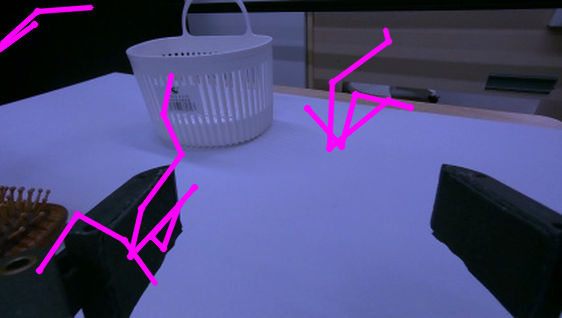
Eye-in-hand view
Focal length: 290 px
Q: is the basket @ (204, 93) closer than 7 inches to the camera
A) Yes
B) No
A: B)
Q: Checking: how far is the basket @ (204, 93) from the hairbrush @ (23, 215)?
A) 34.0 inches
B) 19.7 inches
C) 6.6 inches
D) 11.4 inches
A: C)
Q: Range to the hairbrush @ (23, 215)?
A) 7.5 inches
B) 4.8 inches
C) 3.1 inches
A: A)
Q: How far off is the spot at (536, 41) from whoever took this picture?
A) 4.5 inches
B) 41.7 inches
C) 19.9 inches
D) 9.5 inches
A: B)
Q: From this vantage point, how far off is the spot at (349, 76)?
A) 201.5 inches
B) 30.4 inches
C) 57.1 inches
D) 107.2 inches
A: C)
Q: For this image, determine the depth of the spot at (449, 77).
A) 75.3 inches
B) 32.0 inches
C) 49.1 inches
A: C)
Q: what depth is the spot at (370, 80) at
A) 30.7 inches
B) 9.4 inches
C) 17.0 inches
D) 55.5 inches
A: D)
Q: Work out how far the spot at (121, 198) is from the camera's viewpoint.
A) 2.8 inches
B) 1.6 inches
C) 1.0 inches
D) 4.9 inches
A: A)
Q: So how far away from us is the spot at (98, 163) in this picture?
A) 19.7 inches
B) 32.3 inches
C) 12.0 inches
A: C)
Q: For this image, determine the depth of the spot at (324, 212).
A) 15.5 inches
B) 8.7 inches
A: B)
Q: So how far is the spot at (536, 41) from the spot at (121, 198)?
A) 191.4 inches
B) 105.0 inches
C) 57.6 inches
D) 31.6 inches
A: C)
